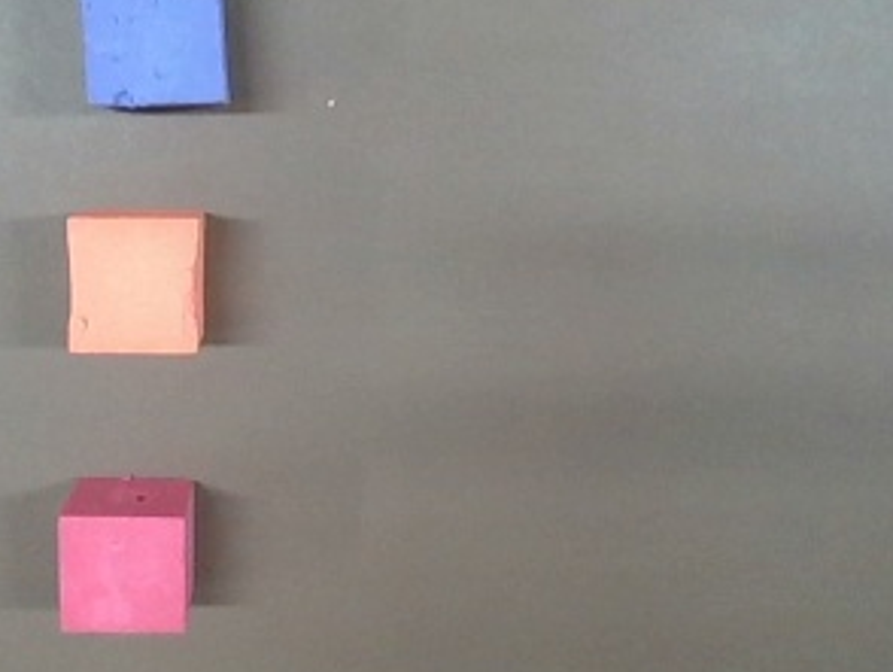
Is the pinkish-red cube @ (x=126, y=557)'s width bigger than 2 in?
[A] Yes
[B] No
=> A
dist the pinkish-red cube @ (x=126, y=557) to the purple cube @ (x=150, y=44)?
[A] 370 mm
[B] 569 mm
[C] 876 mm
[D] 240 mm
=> D
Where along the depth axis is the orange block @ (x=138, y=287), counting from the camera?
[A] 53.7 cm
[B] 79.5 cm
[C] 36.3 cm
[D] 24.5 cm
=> A
